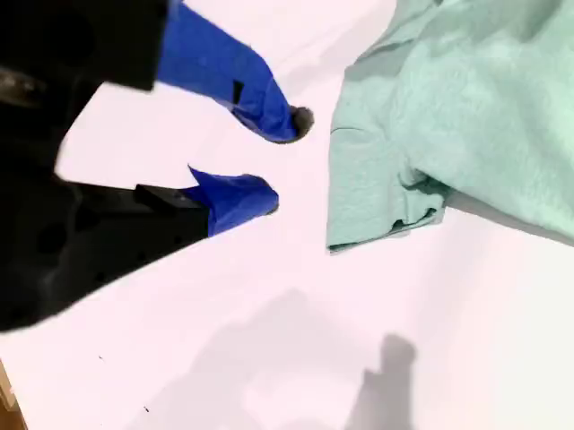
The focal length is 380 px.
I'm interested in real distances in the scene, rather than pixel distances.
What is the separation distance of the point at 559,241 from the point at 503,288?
1.06 inches

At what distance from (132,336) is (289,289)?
0.439 feet

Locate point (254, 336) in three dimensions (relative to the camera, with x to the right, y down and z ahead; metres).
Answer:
(-0.029, 0.079, 0.216)

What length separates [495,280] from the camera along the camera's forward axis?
15.1 centimetres

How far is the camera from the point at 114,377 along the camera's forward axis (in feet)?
0.854

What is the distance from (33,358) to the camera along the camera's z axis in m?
0.314

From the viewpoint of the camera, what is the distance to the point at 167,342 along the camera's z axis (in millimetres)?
254

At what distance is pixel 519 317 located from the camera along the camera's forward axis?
0.141 metres

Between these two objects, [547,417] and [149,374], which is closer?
[547,417]

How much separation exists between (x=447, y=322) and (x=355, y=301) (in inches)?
1.73

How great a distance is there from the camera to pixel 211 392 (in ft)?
0.710

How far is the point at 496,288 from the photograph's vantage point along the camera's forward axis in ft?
0.490

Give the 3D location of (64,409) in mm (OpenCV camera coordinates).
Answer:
(-164, 151, 268)

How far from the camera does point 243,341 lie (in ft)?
0.719

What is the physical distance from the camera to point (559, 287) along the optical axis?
0.138m

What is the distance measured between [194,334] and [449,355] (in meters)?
0.159

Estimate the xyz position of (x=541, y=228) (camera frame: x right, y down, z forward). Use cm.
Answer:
(8.8, 0.9, 14.8)

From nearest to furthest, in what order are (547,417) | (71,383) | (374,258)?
(547,417), (374,258), (71,383)

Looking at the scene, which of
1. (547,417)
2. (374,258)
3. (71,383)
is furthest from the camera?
(71,383)

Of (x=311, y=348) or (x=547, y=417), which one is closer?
(x=547, y=417)

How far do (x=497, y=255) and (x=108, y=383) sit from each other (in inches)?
10.04

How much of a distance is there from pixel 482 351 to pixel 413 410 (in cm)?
3.6
